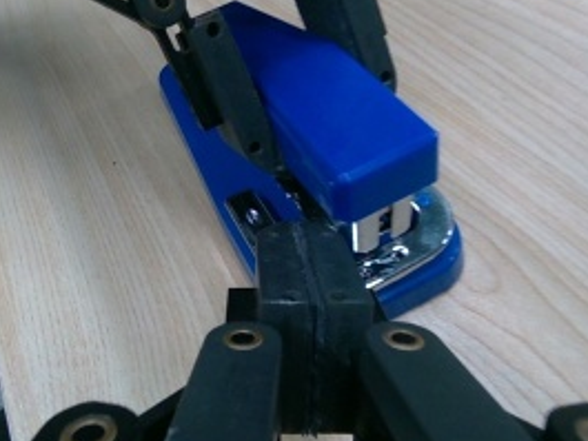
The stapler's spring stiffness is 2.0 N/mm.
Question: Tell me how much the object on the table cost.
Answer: I can't tell what it cost from the photo.

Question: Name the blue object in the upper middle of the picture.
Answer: A stapler

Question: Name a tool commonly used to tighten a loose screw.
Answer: A screwdriver

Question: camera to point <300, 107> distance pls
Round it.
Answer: 4 inches

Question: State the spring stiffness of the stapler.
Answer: 2.0 N/mm

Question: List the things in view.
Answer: A blue stapler, black gripper parts and a light wood-grain surface are in view.

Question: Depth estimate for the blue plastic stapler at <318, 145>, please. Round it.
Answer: 4 inches

